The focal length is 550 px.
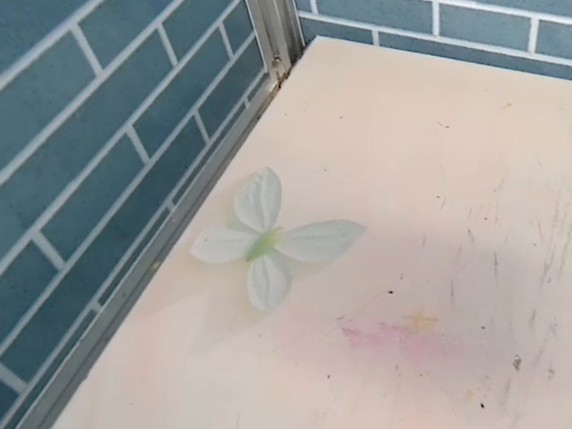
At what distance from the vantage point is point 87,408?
0.39 meters

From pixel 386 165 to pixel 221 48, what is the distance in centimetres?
19.5

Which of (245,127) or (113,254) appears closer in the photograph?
(113,254)

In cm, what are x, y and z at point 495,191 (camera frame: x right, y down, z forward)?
(15.9, -1.4, 40.0)

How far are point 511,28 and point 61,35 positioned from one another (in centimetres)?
34.4

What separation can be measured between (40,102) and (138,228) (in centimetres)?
13.2

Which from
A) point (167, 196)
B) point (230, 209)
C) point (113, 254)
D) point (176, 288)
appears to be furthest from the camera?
point (167, 196)

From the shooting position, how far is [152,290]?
1.390 ft

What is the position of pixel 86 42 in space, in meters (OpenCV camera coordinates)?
(-0.122, -0.108, 0.410)

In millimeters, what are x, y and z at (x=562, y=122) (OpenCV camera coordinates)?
(232, -70, 422)

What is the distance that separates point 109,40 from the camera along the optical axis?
42.6 centimetres

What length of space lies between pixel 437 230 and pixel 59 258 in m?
0.26

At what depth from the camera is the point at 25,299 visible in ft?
1.39

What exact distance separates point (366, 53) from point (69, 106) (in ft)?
0.82

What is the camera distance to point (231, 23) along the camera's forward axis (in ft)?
1.77

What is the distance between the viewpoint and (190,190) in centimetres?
51.7

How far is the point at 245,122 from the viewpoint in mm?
562

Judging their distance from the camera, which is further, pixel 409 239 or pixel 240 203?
pixel 240 203

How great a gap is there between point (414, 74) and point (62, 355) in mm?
338

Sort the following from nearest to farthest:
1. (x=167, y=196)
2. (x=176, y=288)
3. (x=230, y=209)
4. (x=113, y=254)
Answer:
(x=176, y=288) < (x=230, y=209) < (x=113, y=254) < (x=167, y=196)

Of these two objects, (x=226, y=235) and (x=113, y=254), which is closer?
(x=226, y=235)

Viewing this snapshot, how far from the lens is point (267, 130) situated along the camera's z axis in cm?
49.3

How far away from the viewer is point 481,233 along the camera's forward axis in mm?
382
